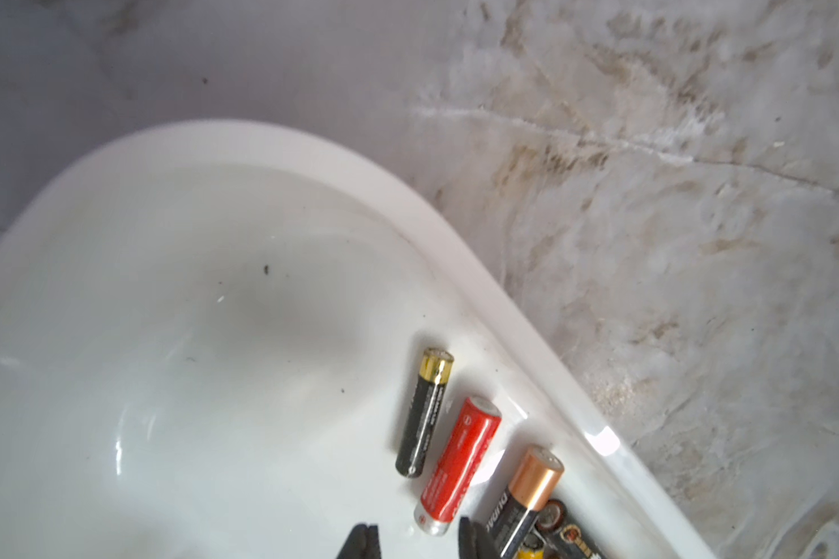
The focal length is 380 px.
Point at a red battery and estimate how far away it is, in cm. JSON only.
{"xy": [457, 463], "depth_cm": 13.5}
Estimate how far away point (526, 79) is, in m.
0.114
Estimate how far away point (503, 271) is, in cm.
12.8
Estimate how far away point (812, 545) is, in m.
0.156
